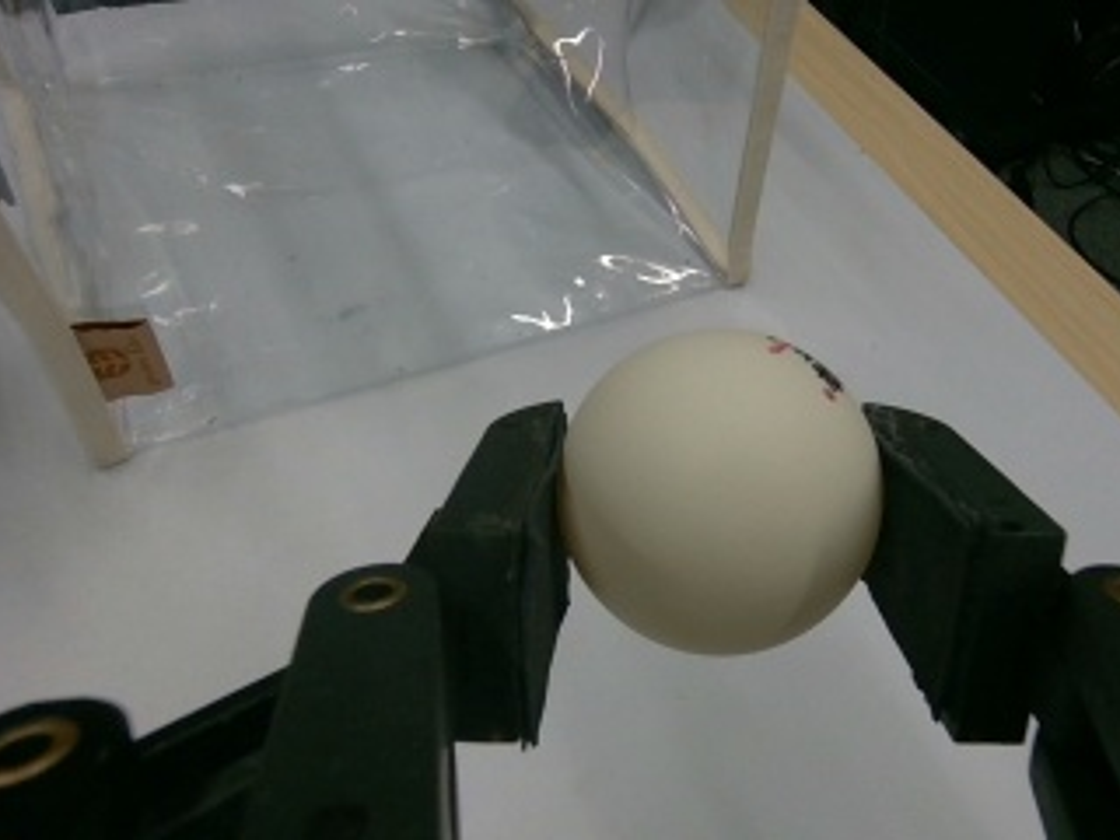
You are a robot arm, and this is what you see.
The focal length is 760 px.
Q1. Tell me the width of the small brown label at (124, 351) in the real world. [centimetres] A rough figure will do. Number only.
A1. 2

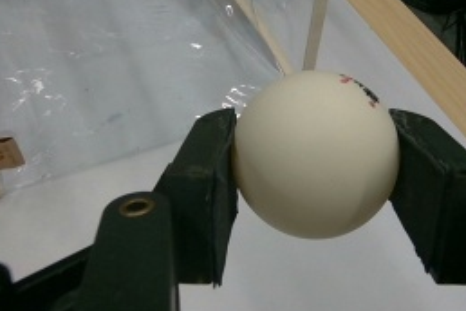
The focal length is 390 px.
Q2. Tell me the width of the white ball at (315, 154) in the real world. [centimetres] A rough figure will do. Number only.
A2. 4

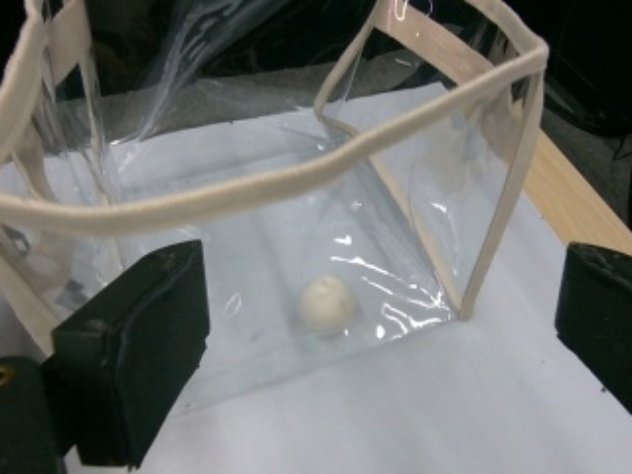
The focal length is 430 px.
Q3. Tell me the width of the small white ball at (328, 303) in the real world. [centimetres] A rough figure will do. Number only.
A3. 4

